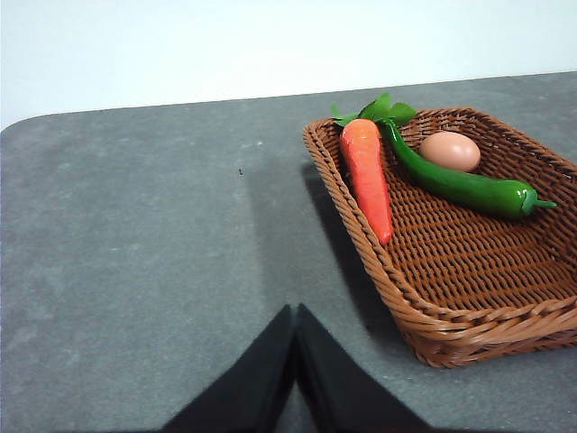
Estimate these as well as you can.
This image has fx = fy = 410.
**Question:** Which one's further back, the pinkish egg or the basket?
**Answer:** the pinkish egg

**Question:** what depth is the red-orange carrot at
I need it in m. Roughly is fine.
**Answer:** 0.36 meters

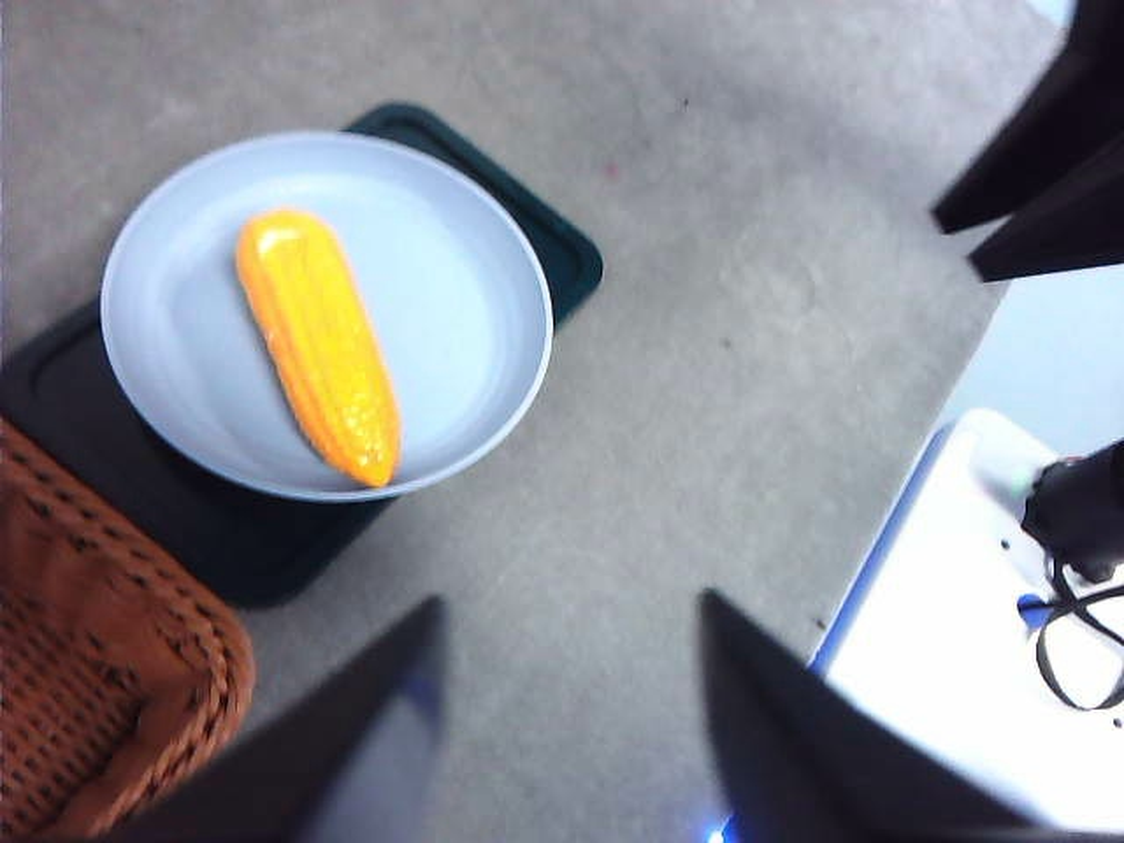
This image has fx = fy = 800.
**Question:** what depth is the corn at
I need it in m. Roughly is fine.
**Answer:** 0.35 meters

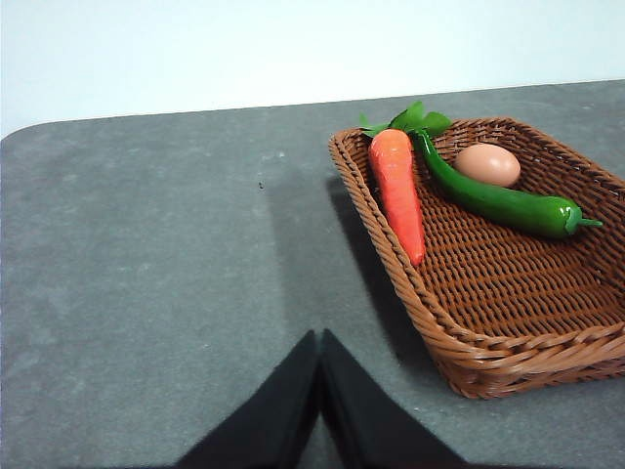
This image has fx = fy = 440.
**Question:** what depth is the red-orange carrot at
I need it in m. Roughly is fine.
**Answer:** 0.36 meters

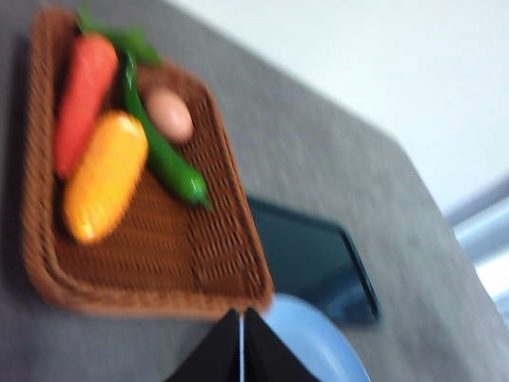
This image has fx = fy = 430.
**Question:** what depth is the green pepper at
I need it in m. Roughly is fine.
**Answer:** 0.42 meters

